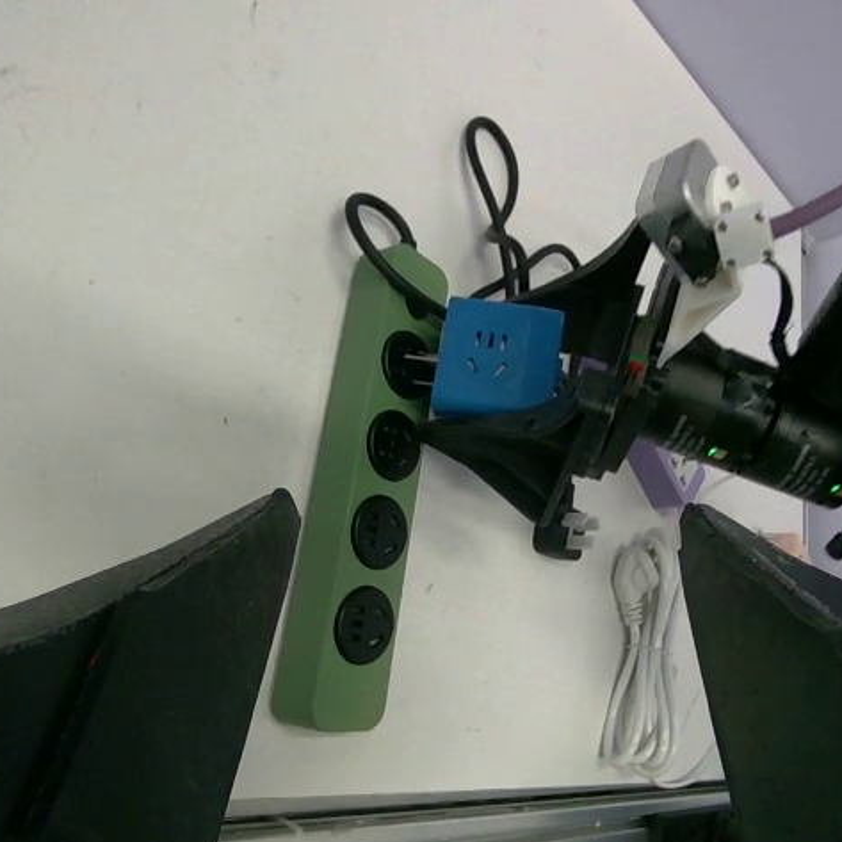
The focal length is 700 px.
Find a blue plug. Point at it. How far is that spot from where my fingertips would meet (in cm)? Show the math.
Where the fingertips would meet: pixel (485, 514), depth ≈ 14.9 cm
Blue plug: pixel (499, 360), depth ≈ 33.9 cm
Ahead = object depth − fingertip depth = 33.9 − 14.9 = 19.0 cm
Right of the fingertips ≈ -0.1 cm
Down from the fingertips ≈ -5.2 cm
Distance = √(ahead² + right² + down²) = √(19.0² + (-0.1)² + (-5.2)²) = 19.7 cm
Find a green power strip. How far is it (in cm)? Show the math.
Pixel: (331, 675)
Edge pixels: (323, 731), (400, 298)
Apparent span = √((400 − 323)² + (731 − 298)²) = 440 px
Actual span ≈ 21.7 cm
Depth = focal length × actual span / apparent span = 700 × 21.7 / 440 = 34.5 cm
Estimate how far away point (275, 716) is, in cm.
32.4
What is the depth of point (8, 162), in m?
0.275
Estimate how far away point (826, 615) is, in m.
0.086
